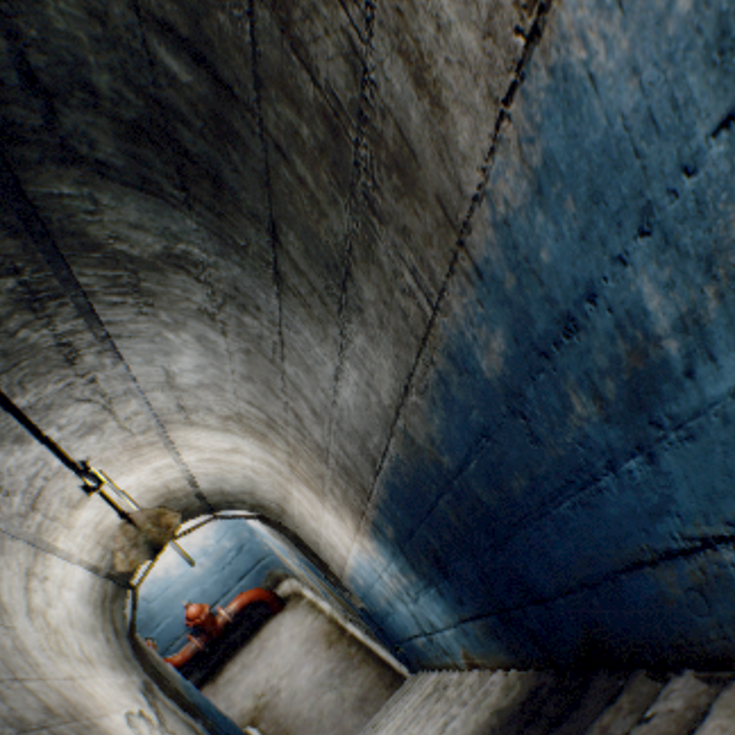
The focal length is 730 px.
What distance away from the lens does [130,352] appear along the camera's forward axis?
311 cm

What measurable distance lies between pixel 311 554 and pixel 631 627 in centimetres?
452

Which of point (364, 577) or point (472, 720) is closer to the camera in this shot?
point (472, 720)

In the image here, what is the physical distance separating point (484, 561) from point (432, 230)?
1.65m

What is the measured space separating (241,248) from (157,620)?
8095 mm

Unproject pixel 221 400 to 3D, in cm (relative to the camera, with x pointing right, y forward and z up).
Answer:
(-72, 368, -19)

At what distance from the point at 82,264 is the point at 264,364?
805mm

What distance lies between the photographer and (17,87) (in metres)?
1.82

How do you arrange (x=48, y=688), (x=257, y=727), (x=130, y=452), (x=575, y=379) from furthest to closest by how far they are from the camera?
(x=257, y=727)
(x=130, y=452)
(x=48, y=688)
(x=575, y=379)

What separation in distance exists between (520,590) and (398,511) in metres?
0.74

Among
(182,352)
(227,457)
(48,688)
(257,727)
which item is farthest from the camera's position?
(257,727)

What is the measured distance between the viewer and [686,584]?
1.65m

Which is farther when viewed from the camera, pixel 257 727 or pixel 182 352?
pixel 257 727

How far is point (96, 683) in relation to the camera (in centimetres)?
422

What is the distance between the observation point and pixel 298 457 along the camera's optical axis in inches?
156

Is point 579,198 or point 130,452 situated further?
point 130,452

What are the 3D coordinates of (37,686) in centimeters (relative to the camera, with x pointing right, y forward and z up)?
(-156, 333, -152)

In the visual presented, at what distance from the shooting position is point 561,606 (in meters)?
2.42

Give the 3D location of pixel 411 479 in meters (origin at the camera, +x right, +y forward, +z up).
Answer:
(0.17, 2.73, -0.44)

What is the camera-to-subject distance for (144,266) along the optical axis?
8.35 ft

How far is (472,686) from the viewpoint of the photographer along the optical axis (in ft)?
13.7

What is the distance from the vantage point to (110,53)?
1740mm

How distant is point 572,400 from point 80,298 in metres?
1.83
